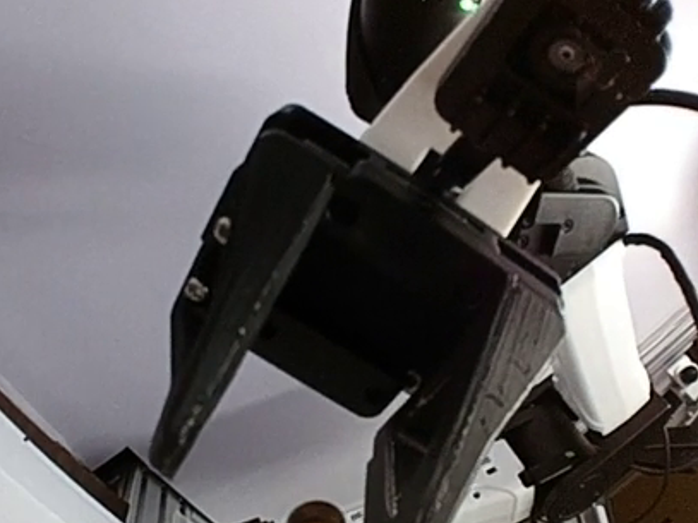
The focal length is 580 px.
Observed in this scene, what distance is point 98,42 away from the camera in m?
0.451

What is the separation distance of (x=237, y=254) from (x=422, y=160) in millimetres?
73

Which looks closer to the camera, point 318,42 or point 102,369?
point 318,42

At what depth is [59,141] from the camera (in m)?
0.467

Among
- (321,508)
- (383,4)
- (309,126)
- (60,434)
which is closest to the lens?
(321,508)

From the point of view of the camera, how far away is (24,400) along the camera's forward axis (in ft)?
1.707

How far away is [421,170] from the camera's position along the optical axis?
16.8cm

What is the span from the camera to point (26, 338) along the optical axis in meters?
0.507

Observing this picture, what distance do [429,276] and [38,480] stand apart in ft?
1.302

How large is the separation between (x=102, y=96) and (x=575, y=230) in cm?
41.0

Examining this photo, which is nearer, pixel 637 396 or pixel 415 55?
pixel 415 55

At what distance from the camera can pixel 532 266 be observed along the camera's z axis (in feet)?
0.535

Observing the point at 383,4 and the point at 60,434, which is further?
the point at 60,434

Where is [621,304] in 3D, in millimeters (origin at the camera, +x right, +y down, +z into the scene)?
(162, 24, 317)

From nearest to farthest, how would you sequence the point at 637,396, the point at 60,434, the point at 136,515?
1. the point at 637,396
2. the point at 136,515
3. the point at 60,434

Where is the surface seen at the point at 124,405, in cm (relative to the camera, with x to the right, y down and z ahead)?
(-23.0, 14.8, 55.1)

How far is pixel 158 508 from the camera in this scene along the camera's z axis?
545 mm

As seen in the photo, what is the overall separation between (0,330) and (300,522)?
52.3 cm

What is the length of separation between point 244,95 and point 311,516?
45.0 centimetres

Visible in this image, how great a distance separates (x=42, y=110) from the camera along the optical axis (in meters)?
0.455

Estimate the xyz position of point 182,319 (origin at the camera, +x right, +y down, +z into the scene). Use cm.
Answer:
(-4.4, 1.5, 14.7)

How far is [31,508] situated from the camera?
38.1 centimetres

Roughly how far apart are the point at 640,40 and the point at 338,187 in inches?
3.17
